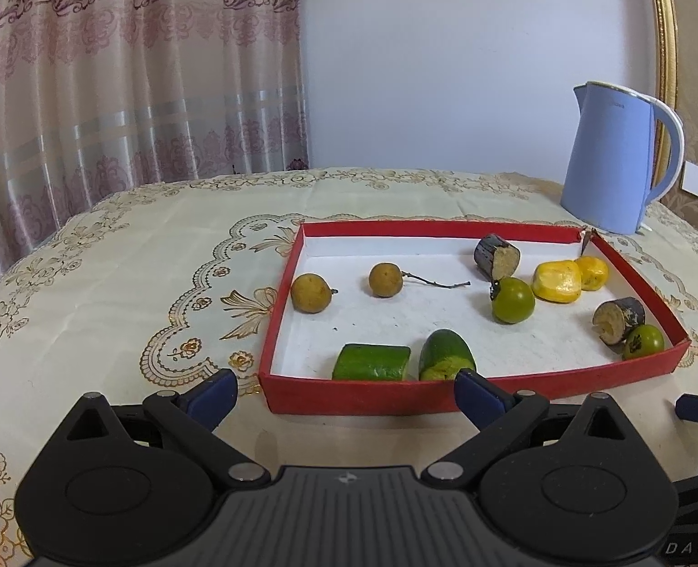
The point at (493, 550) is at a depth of 37 millimetres.
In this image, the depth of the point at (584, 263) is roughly 273 millimetres.
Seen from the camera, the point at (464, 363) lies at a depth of 173 millimetres.
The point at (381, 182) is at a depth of 536 millimetres.
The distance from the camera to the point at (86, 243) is 395 millimetres.
